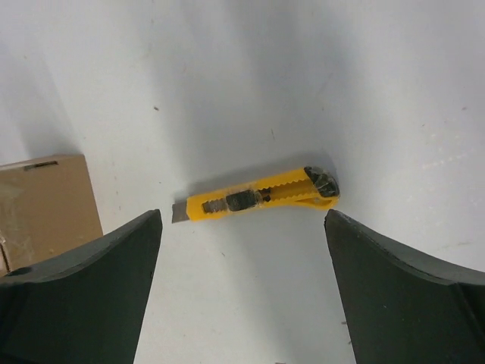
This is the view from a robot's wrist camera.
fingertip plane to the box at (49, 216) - 6 cm
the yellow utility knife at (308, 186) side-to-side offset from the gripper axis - right 5 cm
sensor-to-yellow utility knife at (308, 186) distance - 21 cm
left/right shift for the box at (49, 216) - left 18 cm
